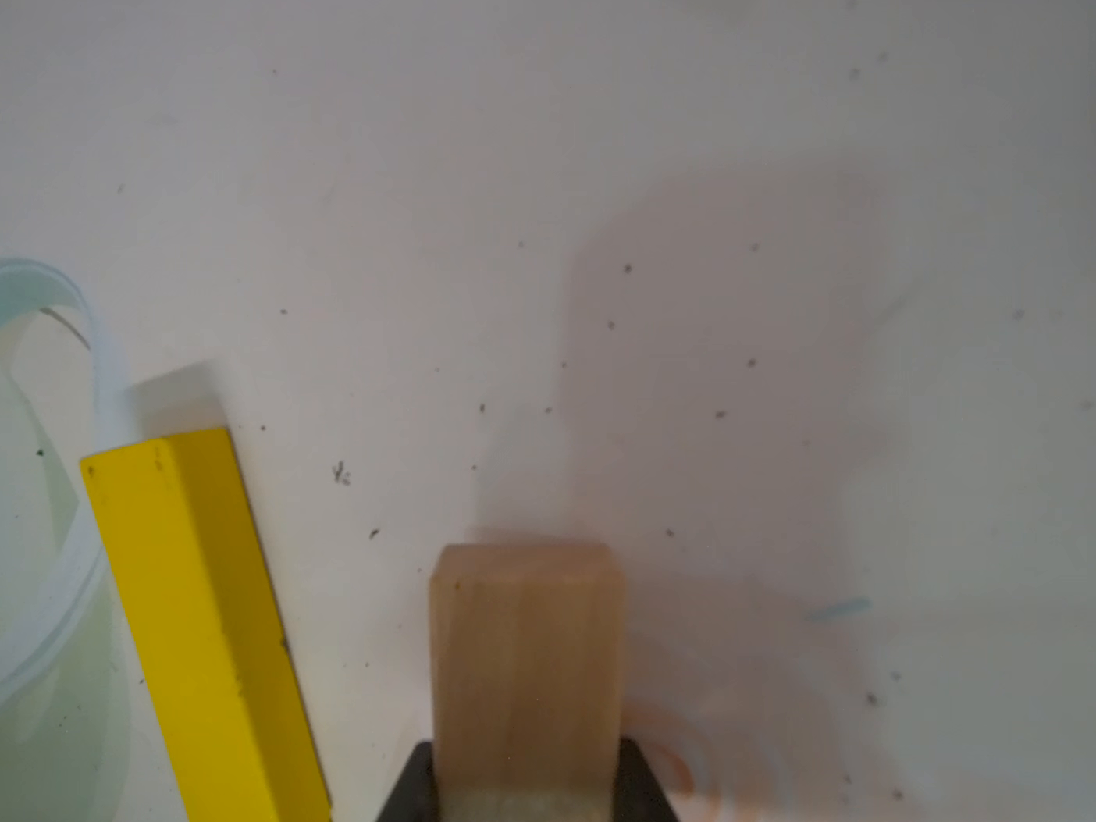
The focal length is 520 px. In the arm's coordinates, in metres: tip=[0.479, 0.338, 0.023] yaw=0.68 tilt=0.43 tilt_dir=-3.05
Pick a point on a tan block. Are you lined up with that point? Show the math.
Tan block: pixel (525, 661)
Spot straight below the gripper: (526, 759)
Offset right in the picture ≈ 0.004 m
Offset up in the picture ≈ 0.027 m
Picture right, in the arm's axes = (cos(yaw), sin(yaw)) = (cos(0.68), sin(0.68)) = (0.778, 0.629)
Picture up, in the arm's axes = (-sin(yaw), cos(yaw)) = (-0.629, 0.778)
Move = offset right × picture right + offset up × picture up = 0.004 × (0.778, 0.629) + 0.027 × (-0.629, 0.778) = (-0.014, 0.024) m
New position = tip + move = (0.479, 0.338) + (-0.014, 0.024) = (0.465, 0.362) m
Distance to move = √((-0.014)² + 0.024²) = 0.028 m
Lined up (within 0.02 m)? 0.028 ≥ 0.02, so no
